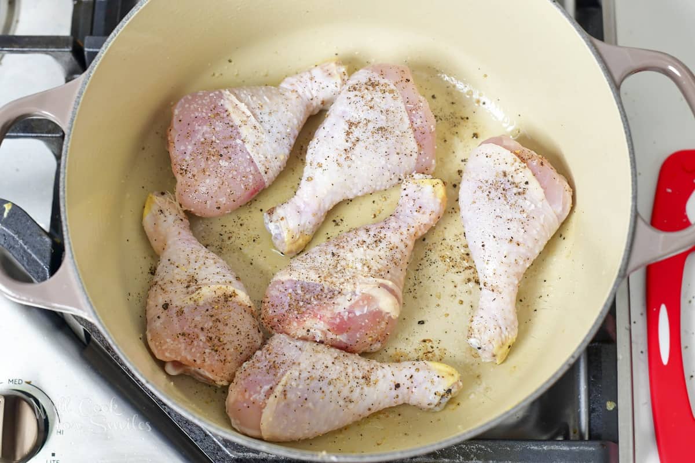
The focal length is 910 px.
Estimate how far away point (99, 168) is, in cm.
51.6
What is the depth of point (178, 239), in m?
0.525
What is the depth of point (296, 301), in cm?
50.9
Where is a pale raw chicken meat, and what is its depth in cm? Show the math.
Position in the image: (326, 389)
Endpoints: (229, 395), (460, 380)
Span in the image = sqrt((460 - 229)^2 + (395 - 380)^2) = 231 px
True span: about 12.5 cm
Depth = focal length * true span / span in the image = 910 * 12.5 / 231 = 49.2 cm
